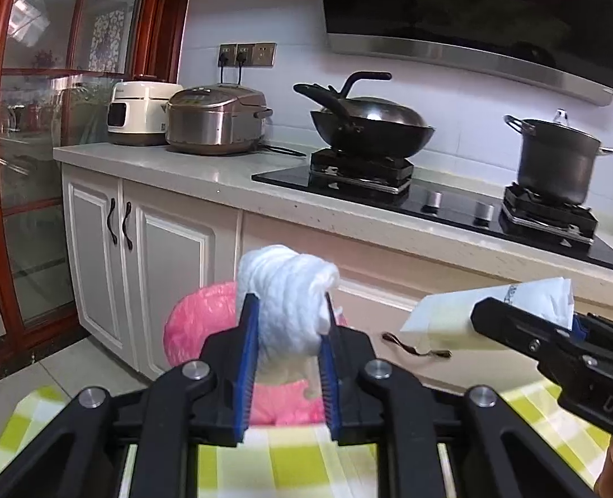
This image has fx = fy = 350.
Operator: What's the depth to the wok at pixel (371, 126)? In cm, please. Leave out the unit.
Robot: 65.5
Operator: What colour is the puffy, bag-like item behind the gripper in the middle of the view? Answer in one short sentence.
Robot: The puffy item is pink.
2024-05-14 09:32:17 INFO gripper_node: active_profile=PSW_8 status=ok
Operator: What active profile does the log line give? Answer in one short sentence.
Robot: The active profile is PSW_8.
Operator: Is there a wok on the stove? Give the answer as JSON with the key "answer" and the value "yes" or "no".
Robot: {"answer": "yes"}
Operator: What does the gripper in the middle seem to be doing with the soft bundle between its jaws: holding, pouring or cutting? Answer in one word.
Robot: Holding
